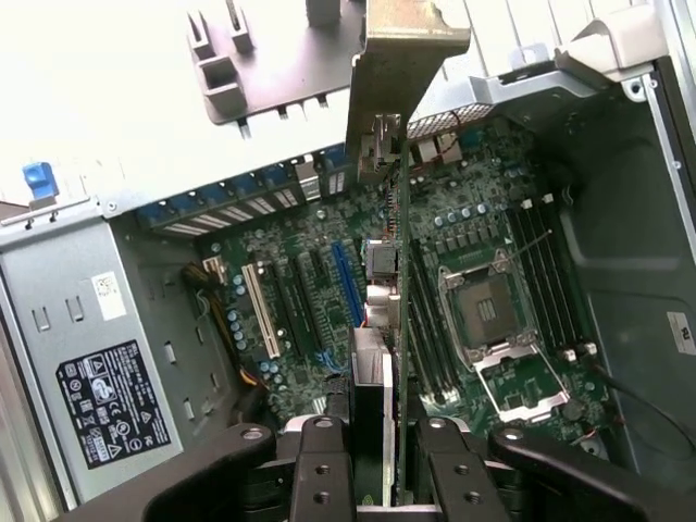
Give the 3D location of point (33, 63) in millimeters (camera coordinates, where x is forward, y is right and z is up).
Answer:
(403, -298, 193)

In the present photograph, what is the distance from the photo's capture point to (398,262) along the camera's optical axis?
0.133m

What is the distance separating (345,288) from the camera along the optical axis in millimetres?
391

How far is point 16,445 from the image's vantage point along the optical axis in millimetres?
414

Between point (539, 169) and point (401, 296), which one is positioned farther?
point (539, 169)

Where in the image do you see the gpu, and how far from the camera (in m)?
[399, 315], 0.130 m

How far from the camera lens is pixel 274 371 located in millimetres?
385

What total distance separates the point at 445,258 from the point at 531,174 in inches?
4.43

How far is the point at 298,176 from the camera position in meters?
0.285

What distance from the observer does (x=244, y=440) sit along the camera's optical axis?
0.098m

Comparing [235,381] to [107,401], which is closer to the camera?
[107,401]

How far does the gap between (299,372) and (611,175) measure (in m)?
0.300

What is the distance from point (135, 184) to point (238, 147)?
62 mm

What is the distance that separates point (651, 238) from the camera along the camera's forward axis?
0.957 feet

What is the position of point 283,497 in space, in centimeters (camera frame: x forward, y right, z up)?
(9.8, -1.5, -5.3)

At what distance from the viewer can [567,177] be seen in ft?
1.215

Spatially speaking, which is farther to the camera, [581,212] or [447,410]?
[447,410]

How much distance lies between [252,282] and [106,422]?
164 millimetres
